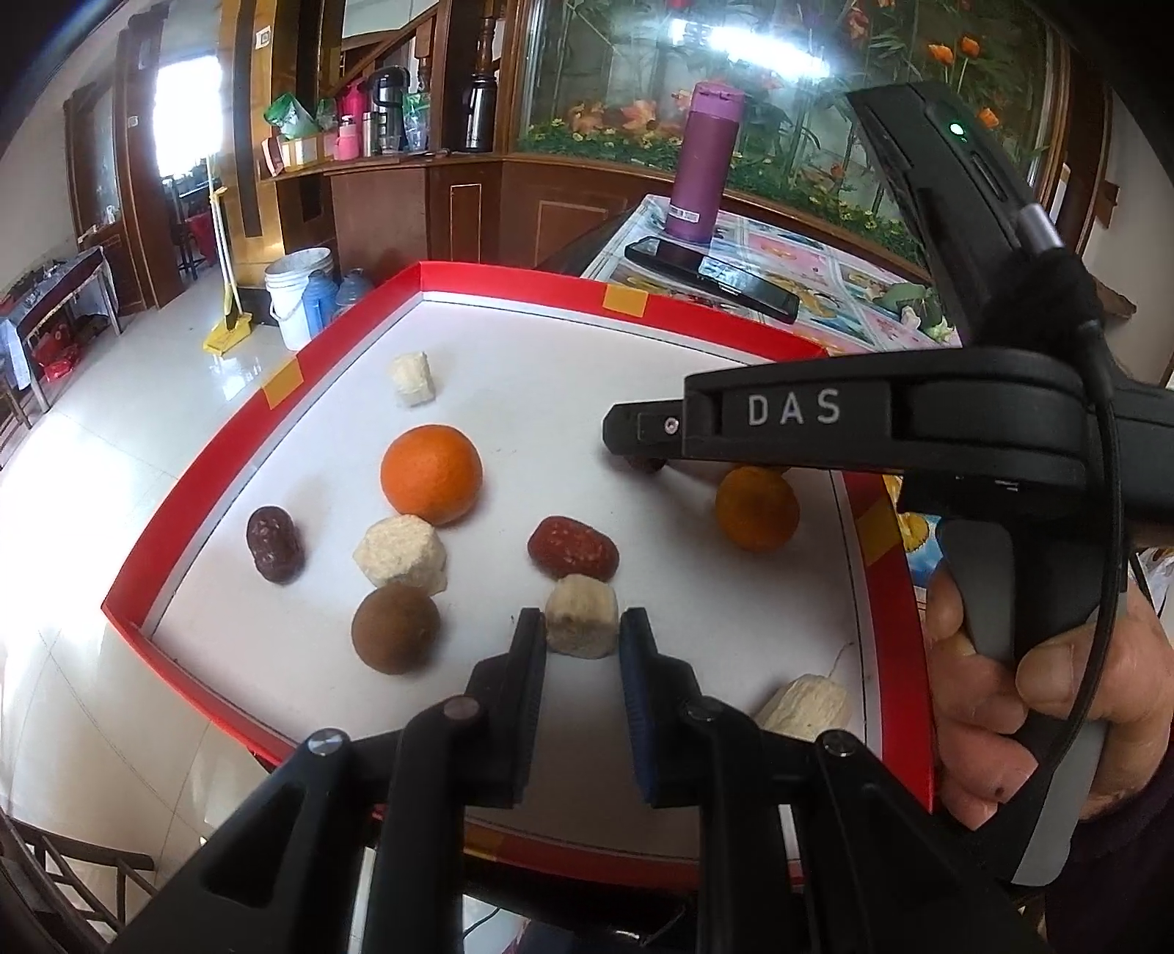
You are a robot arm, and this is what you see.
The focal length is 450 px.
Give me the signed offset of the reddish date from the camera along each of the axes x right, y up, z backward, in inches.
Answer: [-0.1, -0.5, -5.2]
